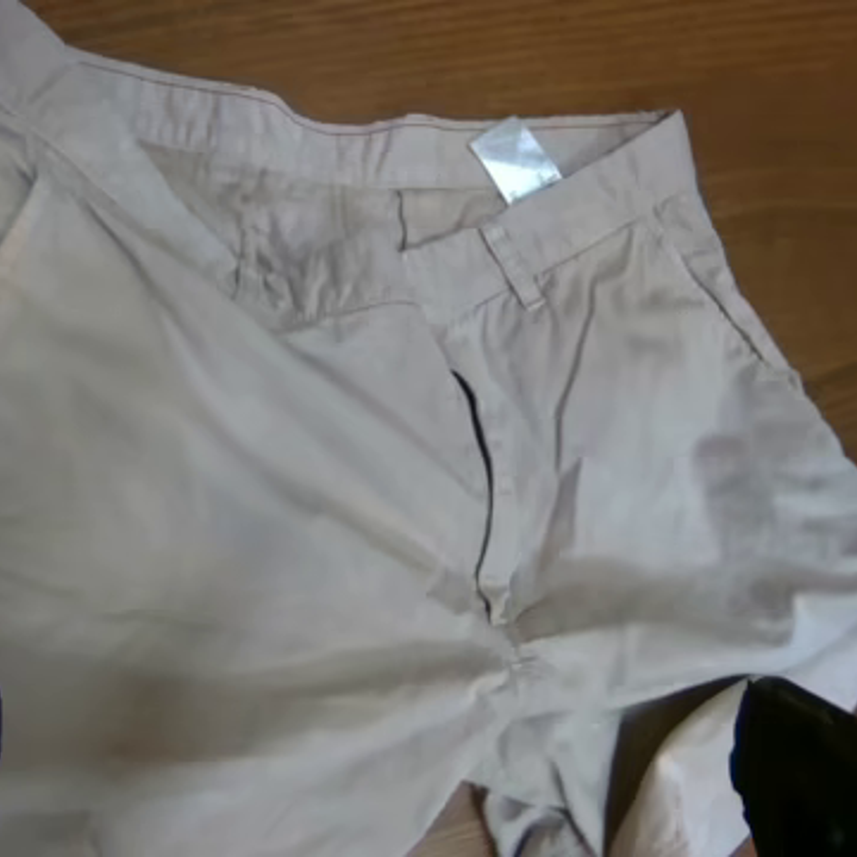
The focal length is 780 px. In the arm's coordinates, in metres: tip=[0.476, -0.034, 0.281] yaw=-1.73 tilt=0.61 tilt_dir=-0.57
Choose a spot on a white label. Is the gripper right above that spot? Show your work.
White label: pixel (515, 163)
Going straight down, the gripper lands at: (216, 564)
Gap right in the image ≈ 0.161 m
Gap up in the image ≈ 0.216 m
Image right, in the arm's axes = (cos(yaw), sin(yaw)) = (cos(-1.73), sin(-1.73)) = (-0.159, -0.987)
Image up, in the arm's axes = (-sin(yaw), cos(yaw)) = (0.987, -0.159)
Move = gap right * image right + gap up * image up = 0.161 * (-0.159, -0.987) + 0.216 * (0.987, -0.159) = (0.188, -0.193) m
New position = tip + move = (0.476, -0.034) + (0.188, -0.193) = (0.664, -0.227) m
Length of the move = sqrt(0.188^2 + (-0.193)^2) = 0.269 m
Lined up (within 0.02 m)? 0.269 >= 0.02, so no
